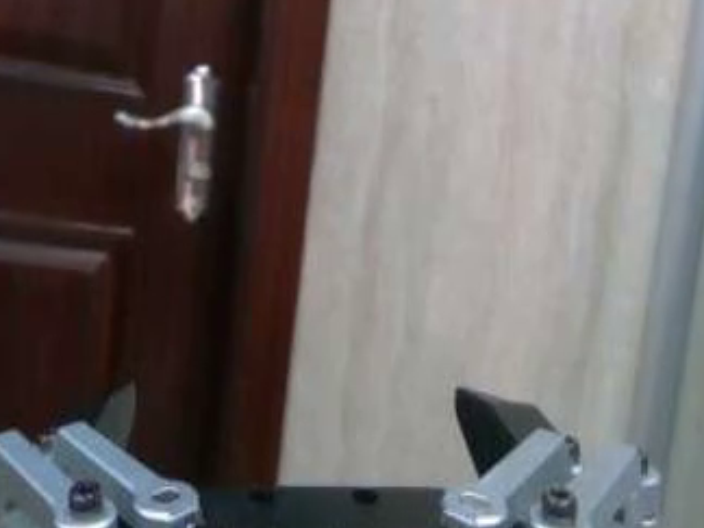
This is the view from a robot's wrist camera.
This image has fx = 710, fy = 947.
The picture puts pixel (59, 155) at a depth of 32.2 inches.
From the viewpoint of this photo, pixel (181, 407) is 36.0 inches away.
The range from the camera to pixel (311, 448) is 34.3 inches.
The actual distance between pixel (650, 44) and pixel (689, 118) is close to 3.3 inches.
From where the picture was taken, pixel (331, 257) is about 33.3 inches away.
Between pixel (689, 118) and pixel (88, 48), the more distant from the lens is pixel (689, 118).
